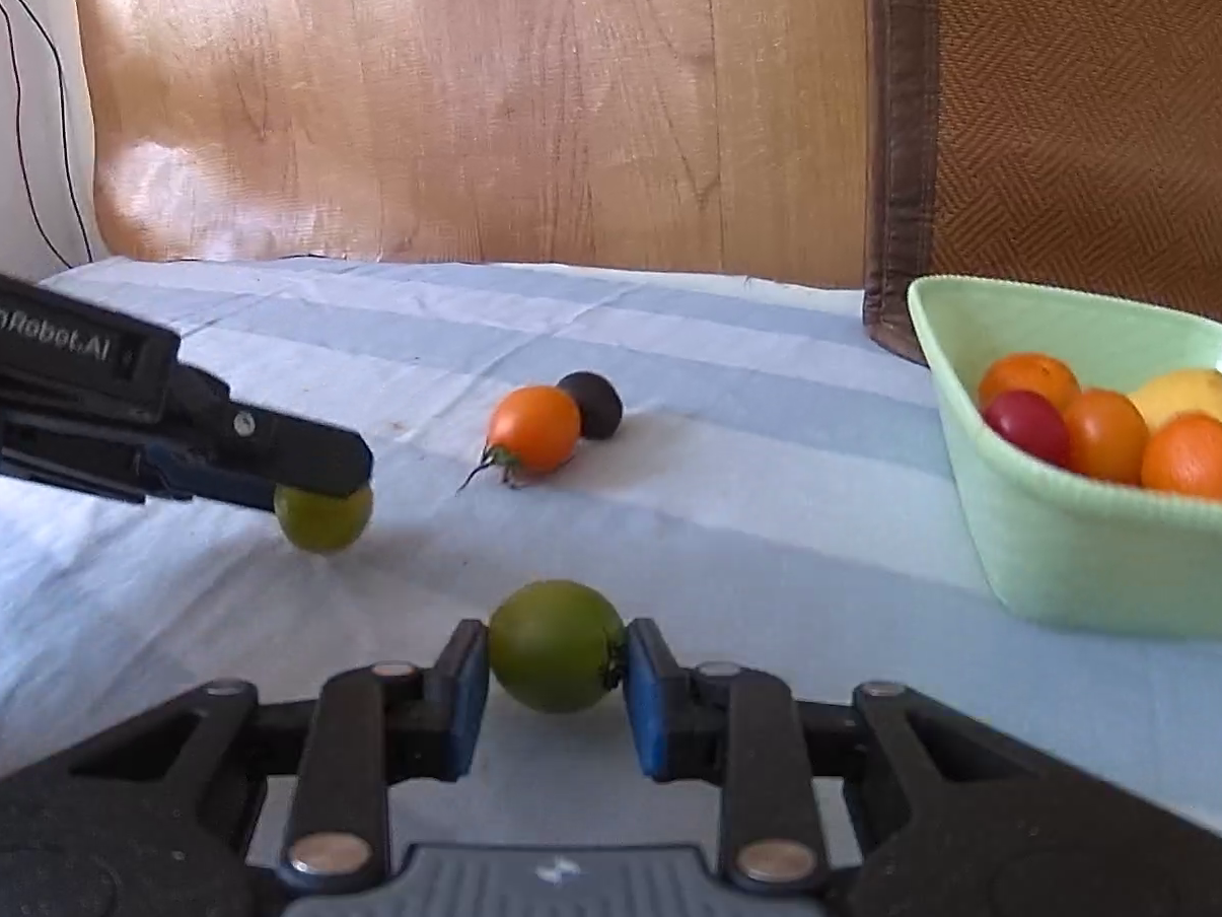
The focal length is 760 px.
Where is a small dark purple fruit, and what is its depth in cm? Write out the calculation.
Location: (595, 396)
Endpoints: (579, 372), (611, 436)
Apparent size = √((611 − 579)² + (436 − 372)²) = 72 px
Real size ≈ 2.6 cm
Depth = focal length × real size ÷ apparent size = 760 × 2.6 ÷ 72 = 27.4 cm
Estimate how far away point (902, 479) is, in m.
0.245
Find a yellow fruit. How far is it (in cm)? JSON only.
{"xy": [1169, 396], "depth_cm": 17.3}
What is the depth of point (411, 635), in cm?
19.6
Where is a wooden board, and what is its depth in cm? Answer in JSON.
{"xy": [380, 33], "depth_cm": 48.1}
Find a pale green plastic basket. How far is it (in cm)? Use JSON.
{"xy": [1074, 551], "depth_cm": 14.9}
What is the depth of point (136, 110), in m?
0.637
